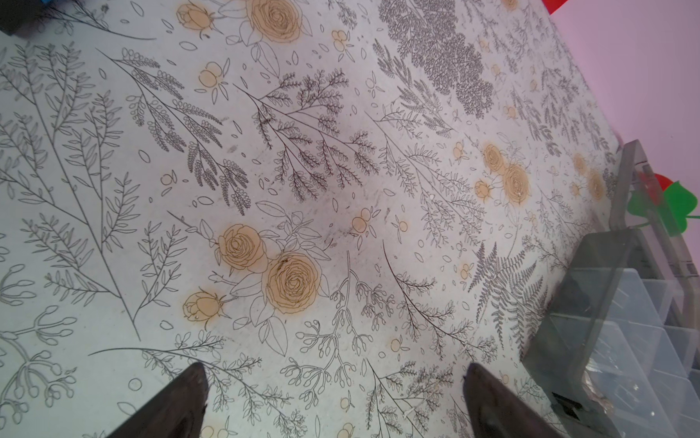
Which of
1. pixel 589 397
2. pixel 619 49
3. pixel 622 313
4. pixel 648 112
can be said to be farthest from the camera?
pixel 648 112

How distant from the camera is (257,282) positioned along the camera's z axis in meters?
0.169

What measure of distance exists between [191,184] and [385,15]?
218 mm

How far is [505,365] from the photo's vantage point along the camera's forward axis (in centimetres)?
26.2

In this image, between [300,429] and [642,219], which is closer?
[300,429]

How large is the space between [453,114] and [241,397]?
286mm

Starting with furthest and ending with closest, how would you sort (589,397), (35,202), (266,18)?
(589,397), (266,18), (35,202)

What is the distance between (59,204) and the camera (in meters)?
0.130

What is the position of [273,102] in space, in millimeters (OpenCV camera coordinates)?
(-56, -77, 189)

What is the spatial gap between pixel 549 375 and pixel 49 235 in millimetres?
380

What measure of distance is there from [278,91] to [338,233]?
106mm

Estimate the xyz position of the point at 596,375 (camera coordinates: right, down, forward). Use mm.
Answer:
(266, 158, 293)

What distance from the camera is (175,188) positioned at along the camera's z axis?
155 mm

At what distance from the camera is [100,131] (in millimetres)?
142

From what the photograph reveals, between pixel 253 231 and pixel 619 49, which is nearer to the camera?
pixel 253 231

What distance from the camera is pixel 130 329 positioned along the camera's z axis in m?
0.137

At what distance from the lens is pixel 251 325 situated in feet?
0.539

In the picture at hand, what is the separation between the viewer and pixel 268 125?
0.185 metres

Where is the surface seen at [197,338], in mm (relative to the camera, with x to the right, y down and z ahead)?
(-91, 66, 150)

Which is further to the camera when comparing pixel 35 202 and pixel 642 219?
pixel 642 219

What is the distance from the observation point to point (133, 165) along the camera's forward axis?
0.147 m

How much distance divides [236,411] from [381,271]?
0.131 m

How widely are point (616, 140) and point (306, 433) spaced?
557mm
